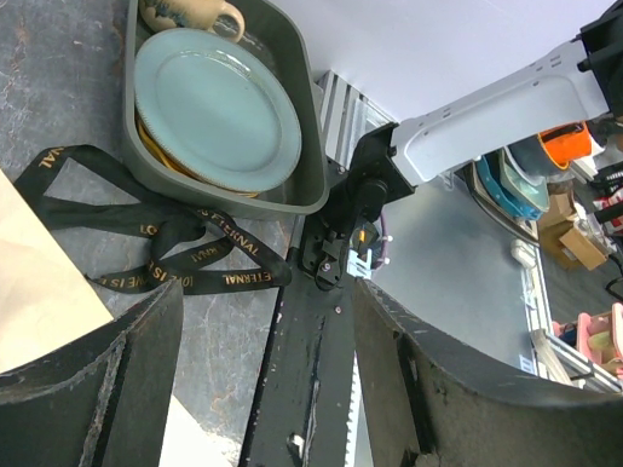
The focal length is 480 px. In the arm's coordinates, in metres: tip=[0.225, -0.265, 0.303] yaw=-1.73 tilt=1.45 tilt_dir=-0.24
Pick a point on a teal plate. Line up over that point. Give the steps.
Teal plate: at (212, 105)
Spot straight below the gripper: (65, 423)
Error right in the picture ≈ 0.086 m
Error up in the picture ≈ 0.356 m
Picture right, in the arm's axes = (cos(yaw), sin(yaw)) = (cos(-1.73), sin(-1.73)) = (-0.159, -0.987)
Picture up, in the arm's axes = (-sin(yaw), cos(yaw)) = (0.987, -0.159)
Move = error right * picture right + error up * picture up = 0.086 * (-0.159, -0.987) + 0.356 * (0.987, -0.159) = (0.338, -0.141) m
New position = tip + move = (0.225, -0.265) + (0.338, -0.141) = (0.563, -0.406) m
Distance to move = sqrt(0.338^2 + (-0.141)^2) = 0.366 m
Lined up to begin with (within 0.02 m)? 0.366 >= 0.02, so no
